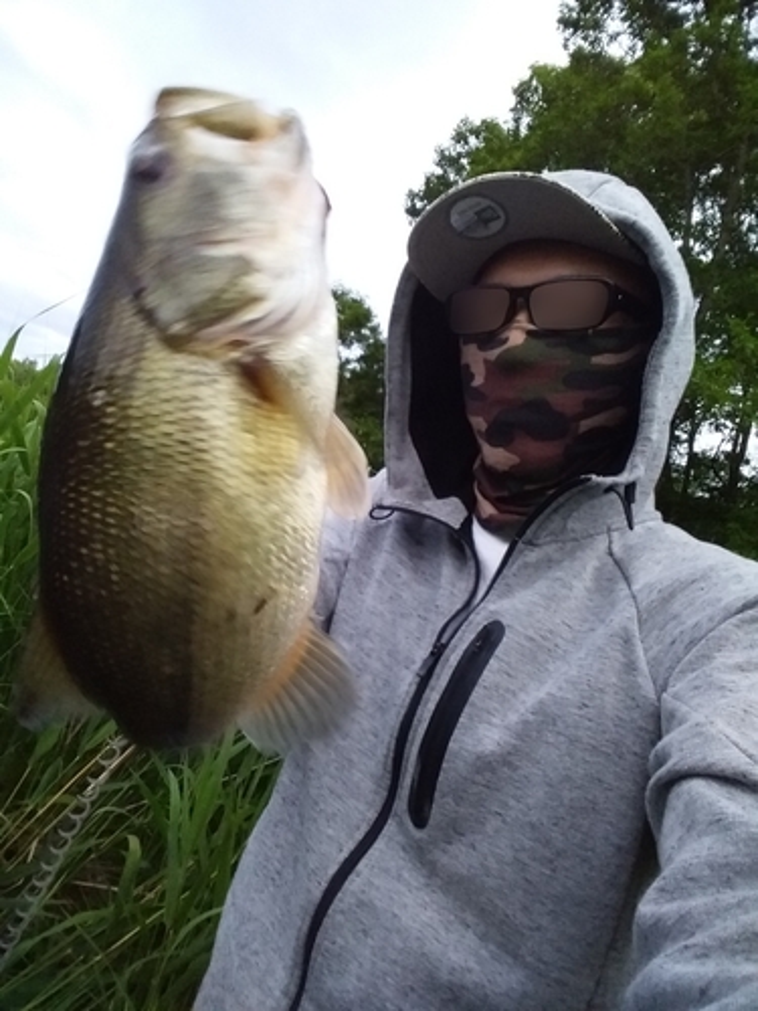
- Would the camouflage face mask at (548,411) go between two walls 300 mm apart? Return a boolean.
= true
- What's the physical length of the sunglasses at (542,306)? Use millimetres. A rough figure will do. Number only.
= 150
- How much is the distance from the sunglasses at (542,306) to the camouflage face mask at (548,411)? Use millimetres. A rough figure will do. Number only.
= 80
- Longest visible extent of the dark sunglasses lens at (569,304)? Use millimetres. A rough figure will do. Number only.
= 56
